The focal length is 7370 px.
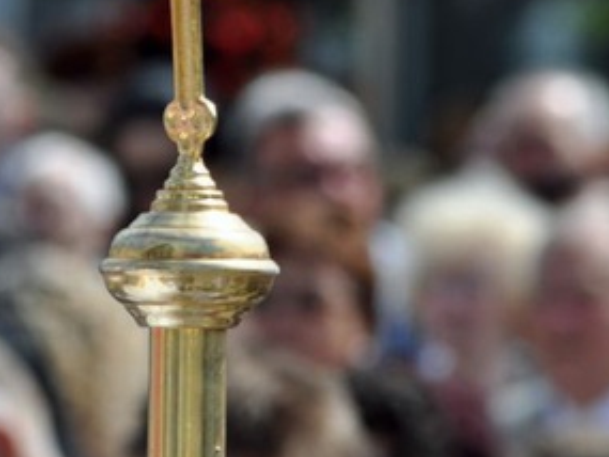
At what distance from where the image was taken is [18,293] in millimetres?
15298

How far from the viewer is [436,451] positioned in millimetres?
14187

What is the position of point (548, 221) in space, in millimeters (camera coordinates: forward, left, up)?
(20263, -670, 21)

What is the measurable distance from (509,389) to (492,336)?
11.0 inches

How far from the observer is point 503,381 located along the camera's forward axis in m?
19.1

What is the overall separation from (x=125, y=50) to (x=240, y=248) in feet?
78.0

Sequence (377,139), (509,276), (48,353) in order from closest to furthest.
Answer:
1. (48,353)
2. (509,276)
3. (377,139)

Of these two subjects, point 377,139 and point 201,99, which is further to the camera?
point 377,139

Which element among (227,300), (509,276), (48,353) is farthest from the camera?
(509,276)

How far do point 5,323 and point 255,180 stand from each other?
4181 mm

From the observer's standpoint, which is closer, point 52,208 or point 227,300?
point 227,300

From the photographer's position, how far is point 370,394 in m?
14.3

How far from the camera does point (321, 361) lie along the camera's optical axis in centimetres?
1571

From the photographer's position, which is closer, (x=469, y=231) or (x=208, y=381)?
(x=208, y=381)

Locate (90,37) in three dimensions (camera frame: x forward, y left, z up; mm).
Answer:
(32268, 936, 838)

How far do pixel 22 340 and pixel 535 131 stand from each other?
7.71m

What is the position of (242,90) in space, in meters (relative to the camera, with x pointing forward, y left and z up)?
(27.62, 0.23, 0.52)

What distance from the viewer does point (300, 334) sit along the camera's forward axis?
51.8ft

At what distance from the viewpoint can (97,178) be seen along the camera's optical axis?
21727 millimetres

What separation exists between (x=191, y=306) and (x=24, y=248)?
13769 mm

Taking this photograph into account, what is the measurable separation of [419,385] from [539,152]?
7.94 meters

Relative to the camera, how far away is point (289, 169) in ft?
62.0

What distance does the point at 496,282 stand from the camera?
1885cm
